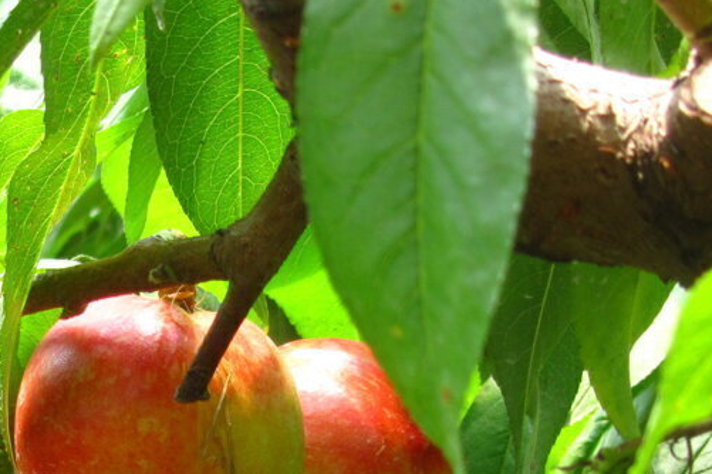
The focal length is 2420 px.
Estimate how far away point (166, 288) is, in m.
0.521
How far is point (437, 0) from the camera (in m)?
0.365
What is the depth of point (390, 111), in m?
0.362
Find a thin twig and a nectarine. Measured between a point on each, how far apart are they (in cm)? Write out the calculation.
Thin twig: at (249, 266), depth: about 47.0 cm
Nectarine: at (157, 447), depth: about 49.5 cm
Difference in the image plane: about 3.8 cm
Depth difference = 49.5 - 47.0 = 2.5 cm
Distance = sqrt(difference in the image plane^2 + depth difference^2) = sqrt(3.8^2 + 2.5^2) = 4.5 cm
